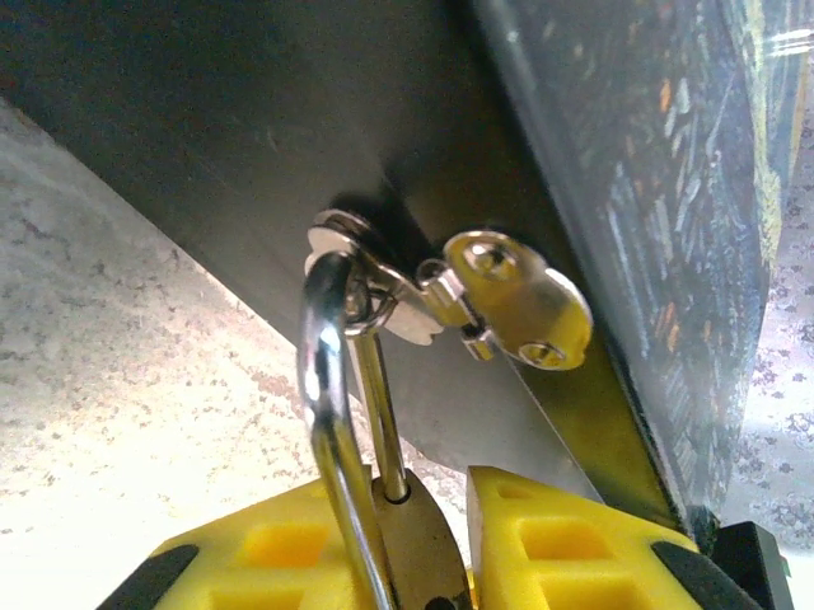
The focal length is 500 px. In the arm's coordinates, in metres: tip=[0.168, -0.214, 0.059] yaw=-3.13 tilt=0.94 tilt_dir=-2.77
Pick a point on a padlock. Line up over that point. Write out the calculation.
Padlock: pixel (400, 543)
Spot straight below the gripper: (269, 431)
Offset right in the picture: about -0.015 m, after correcting for the viewing angle (in raw pixels, the point is right of the landing spot)
Offset up in the picture: about 0.001 m
Picture right, in the arm's axes = (cos(yaw), sin(yaw)) = (cos(-3.13), sin(-3.13)) = (-1.000, -0.012)
Picture up, in the arm's axes = (-sin(yaw), cos(yaw)) = (0.012, -1.000)
Move = offset right * picture right + offset up * picture up = -0.015 * (-1.000, -0.012) + 0.001 * (0.012, -1.000) = (0.015, -0.001) m
Goal = tip + move = (0.168, -0.214) + (0.015, -0.001) = (0.183, -0.215) m
Distance to move = sqrt(0.015^2 + (-0.001)^2) = 0.015 m
Already lined up (within 0.02 m)? 0.015 < 0.02, so yes
